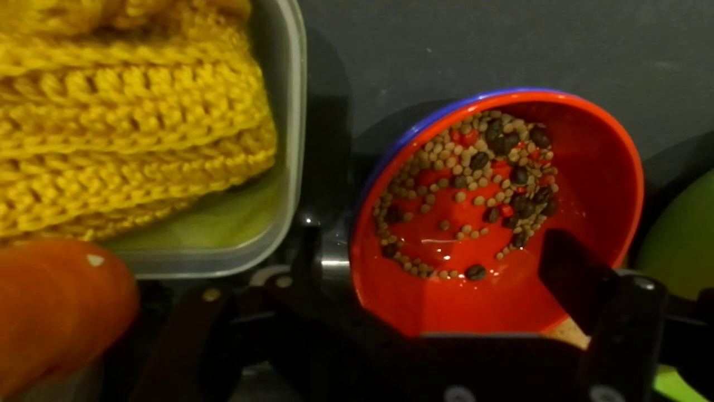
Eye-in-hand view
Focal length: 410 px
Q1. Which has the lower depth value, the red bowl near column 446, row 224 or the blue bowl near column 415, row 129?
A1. the blue bowl

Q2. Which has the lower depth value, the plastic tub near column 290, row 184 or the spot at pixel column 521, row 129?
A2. the plastic tub near column 290, row 184

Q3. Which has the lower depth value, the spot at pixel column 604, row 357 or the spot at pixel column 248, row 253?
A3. the spot at pixel column 604, row 357

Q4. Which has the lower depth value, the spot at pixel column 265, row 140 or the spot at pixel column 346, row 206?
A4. the spot at pixel column 265, row 140

